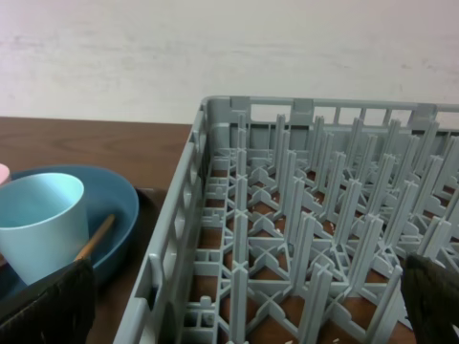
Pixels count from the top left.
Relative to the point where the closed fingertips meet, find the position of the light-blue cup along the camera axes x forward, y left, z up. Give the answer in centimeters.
[14.2, 14.7, -1.4]
